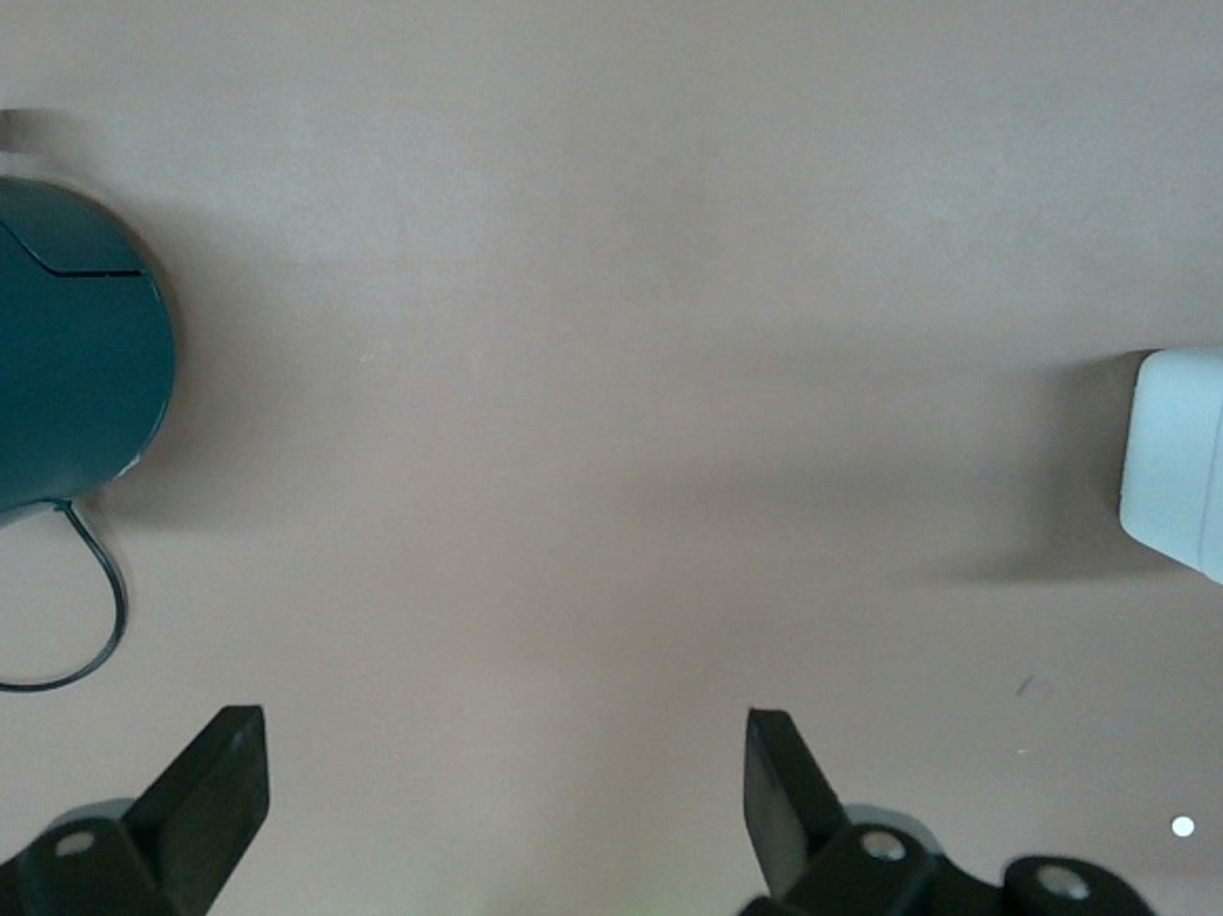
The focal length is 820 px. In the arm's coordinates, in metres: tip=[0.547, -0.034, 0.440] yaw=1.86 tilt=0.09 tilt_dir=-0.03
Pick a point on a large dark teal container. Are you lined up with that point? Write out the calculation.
Large dark teal container: pixel (26, 330)
Where the gripper would land: (559, 436)
Offset right in the image ≈ -0.287 m
Offset up in the image ≈ 0.087 m
Image right, in the arm's axes = (cos(yaw), sin(yaw)) = (cos(1.86), sin(1.86)) = (-0.285, 0.958)
Image up, in the arm's axes = (-sin(yaw), cos(yaw)) = (-0.958, -0.285)
Move = offset right × image right + offset up × image up = -0.287 × (-0.285, 0.958) + 0.087 × (-0.958, -0.285) = (-0.002, -0.300) m
Goal = tip + move = (0.547, -0.034) + (-0.002, -0.300) = (0.545, -0.334) m
Distance to move = √((-0.002)² + (-0.300)²) = 0.300 m
Lined up (within 0.02 m)? 0.300 ≥ 0.02, so no
